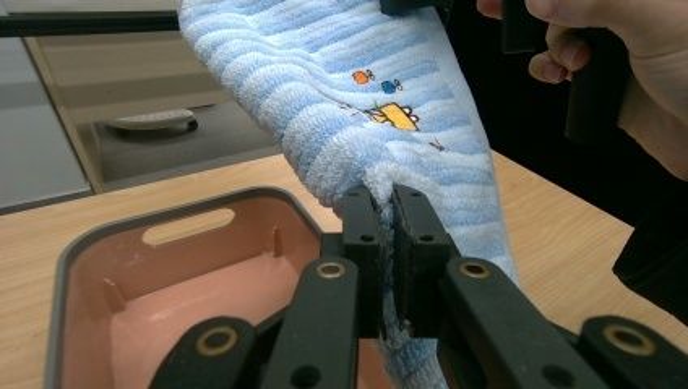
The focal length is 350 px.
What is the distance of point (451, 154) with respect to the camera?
0.541 ft

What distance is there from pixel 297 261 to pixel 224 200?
0.095 m

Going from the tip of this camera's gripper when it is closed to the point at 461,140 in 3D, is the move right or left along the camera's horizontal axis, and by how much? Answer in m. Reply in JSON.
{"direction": "right", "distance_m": 0.048}

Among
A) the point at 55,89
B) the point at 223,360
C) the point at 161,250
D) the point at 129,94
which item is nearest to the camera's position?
the point at 223,360

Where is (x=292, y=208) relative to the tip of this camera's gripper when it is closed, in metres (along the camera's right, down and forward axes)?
(-0.060, 0.006, 0.229)

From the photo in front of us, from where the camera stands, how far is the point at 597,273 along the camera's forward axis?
1.336 ft

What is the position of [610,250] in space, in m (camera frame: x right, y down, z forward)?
(0.337, 0.070, 0.442)

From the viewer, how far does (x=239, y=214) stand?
1.167 feet

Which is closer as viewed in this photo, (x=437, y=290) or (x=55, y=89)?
(x=437, y=290)

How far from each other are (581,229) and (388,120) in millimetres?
434

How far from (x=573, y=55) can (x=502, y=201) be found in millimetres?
364

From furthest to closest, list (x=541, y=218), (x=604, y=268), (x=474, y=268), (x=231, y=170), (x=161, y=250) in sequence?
(x=231, y=170) → (x=541, y=218) → (x=604, y=268) → (x=161, y=250) → (x=474, y=268)

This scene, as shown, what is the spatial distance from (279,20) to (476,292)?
6.82 inches

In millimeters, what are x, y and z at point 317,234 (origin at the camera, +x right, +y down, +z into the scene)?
(-23, 34, 305)

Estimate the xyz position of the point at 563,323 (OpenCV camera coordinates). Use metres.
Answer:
(0.219, 0.128, 0.349)

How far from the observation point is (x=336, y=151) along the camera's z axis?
0.363 feet

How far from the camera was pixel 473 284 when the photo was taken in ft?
0.215

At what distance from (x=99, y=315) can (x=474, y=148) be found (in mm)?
324

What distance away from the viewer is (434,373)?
9.7cm

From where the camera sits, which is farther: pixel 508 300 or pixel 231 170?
pixel 231 170

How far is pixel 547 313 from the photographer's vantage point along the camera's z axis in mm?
357

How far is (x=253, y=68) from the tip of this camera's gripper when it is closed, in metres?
0.080

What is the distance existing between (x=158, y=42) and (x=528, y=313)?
4.753ft

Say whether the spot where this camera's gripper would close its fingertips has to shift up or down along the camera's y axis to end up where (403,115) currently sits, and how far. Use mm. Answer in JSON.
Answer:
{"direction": "up", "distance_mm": 46}

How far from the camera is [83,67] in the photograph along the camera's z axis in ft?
3.742

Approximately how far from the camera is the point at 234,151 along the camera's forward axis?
1716 millimetres
